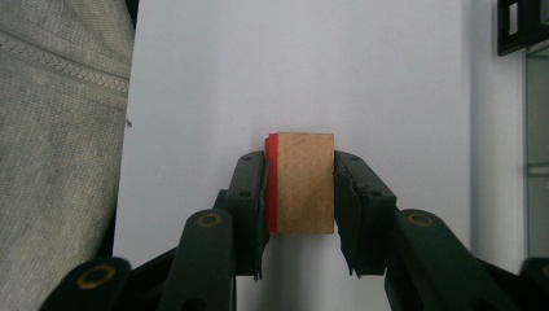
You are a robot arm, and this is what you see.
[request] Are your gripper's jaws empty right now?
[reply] No, they're holding something.
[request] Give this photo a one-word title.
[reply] Grip
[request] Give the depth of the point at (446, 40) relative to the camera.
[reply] Approx. 118 millimetres.
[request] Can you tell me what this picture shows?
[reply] A black gripper is holding a small wooden block with a red side above a plain white surface, with knitted grey fabric on the left.
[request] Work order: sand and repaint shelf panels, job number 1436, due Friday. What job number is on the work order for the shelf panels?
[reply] The job number is 1436.
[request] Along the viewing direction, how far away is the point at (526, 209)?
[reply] Approx. 111 millimetres.
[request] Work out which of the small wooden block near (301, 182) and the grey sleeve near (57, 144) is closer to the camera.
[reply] The small wooden block.
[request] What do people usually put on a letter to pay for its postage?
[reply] A stamp
